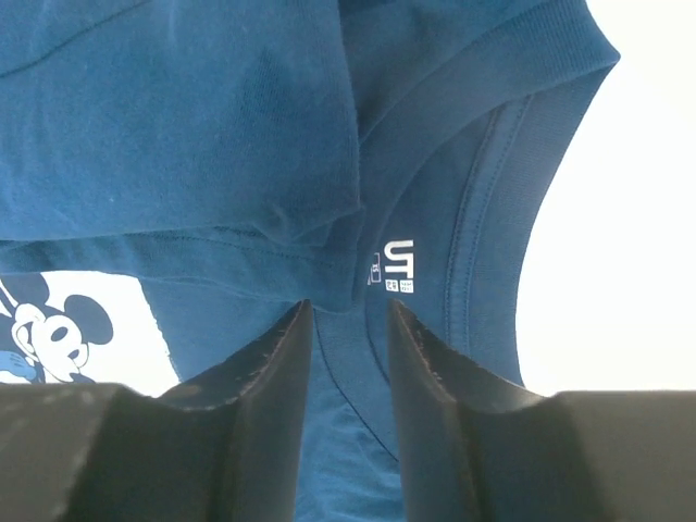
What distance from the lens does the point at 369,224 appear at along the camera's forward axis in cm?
15.5

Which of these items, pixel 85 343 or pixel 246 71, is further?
pixel 85 343

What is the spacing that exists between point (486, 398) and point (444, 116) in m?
0.094

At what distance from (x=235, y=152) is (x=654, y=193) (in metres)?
0.131

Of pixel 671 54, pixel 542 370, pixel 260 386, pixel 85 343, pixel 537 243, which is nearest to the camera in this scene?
pixel 260 386

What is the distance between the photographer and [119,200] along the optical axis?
0.386ft

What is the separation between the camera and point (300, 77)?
0.317 ft

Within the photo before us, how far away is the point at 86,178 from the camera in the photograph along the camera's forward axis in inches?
4.72

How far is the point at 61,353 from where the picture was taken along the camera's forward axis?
0.218 m

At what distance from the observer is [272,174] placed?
0.101 meters

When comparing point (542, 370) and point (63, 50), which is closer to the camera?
point (63, 50)

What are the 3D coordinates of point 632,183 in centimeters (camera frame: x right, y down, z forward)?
(9.2, -2.7, 13.6)

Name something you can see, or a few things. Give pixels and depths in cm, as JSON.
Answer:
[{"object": "navy t-shirt", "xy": [219, 131], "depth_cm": 10.4}, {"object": "neck label", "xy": [394, 269], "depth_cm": 16.3}]

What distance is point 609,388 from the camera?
0.170 meters

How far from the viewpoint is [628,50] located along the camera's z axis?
0.397 feet

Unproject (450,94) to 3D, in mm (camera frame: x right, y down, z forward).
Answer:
(31, -52, 128)

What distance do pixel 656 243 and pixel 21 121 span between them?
0.210 meters

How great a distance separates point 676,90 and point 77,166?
0.576ft
